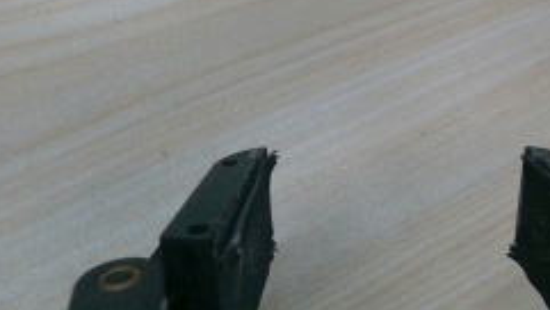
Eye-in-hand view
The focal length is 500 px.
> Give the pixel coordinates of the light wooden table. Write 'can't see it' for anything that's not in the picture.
(215, 21)
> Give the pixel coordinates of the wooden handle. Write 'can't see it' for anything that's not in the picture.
can't see it
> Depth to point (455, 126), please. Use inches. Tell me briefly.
6.5 inches, roughly.
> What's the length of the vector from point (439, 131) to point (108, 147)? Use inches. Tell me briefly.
Close to 4.2 inches.
